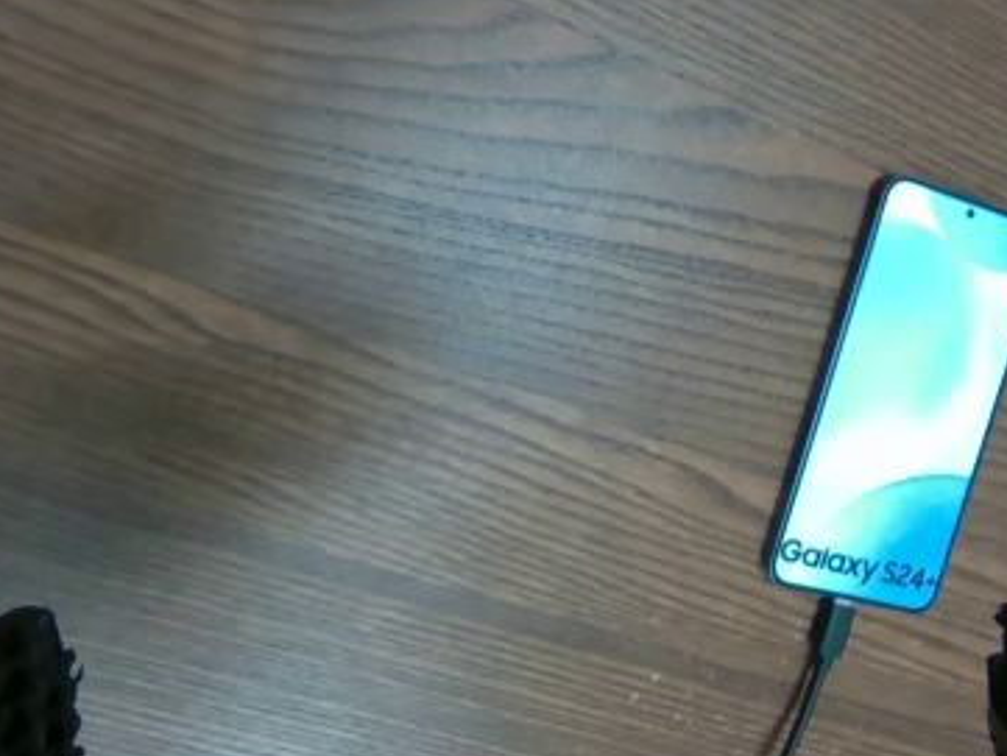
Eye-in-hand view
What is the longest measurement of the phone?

16 cm

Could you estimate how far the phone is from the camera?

34 cm

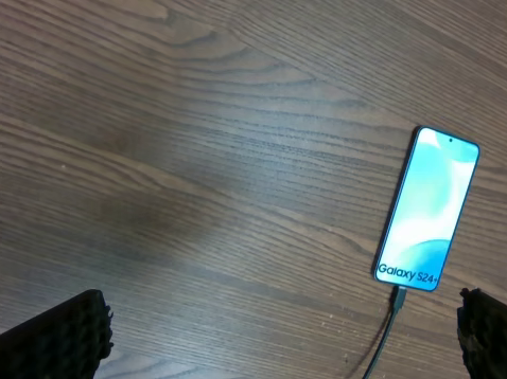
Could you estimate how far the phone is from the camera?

34 cm

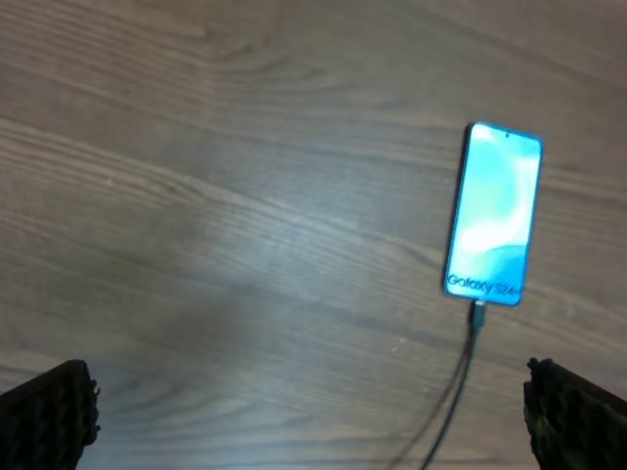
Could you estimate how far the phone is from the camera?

38 cm

